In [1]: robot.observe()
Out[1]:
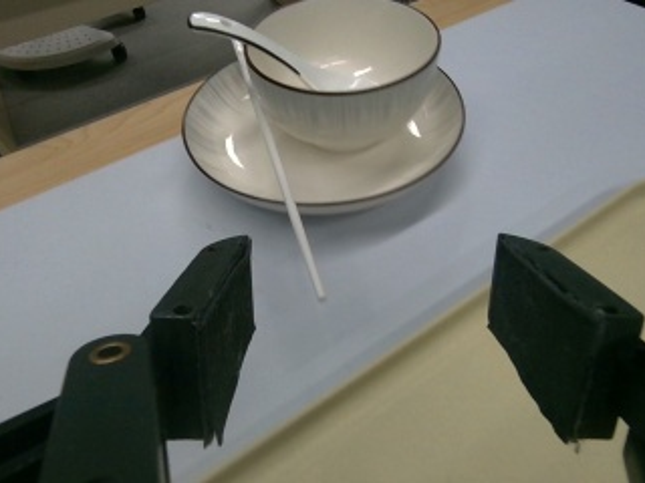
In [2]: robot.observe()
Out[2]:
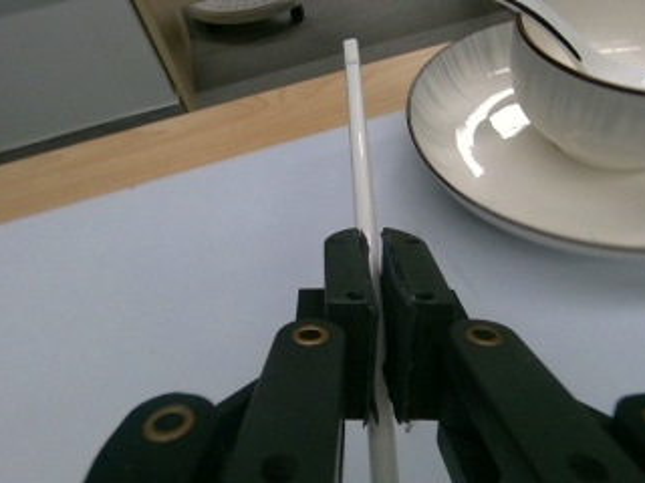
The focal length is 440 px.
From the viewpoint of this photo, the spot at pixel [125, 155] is 33 cm away.
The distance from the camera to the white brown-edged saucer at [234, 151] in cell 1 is 29 cm.
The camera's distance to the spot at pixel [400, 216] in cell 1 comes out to 26 cm.
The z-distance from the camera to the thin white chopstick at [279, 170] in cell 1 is 23 cm.
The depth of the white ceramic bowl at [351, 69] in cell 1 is 29 cm.
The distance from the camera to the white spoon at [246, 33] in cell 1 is 25 cm.
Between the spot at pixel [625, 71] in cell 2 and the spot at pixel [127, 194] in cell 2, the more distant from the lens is the spot at pixel [127, 194] in cell 2.
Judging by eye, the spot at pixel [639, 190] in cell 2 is 20 cm from the camera.
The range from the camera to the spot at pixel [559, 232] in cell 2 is 20 cm.
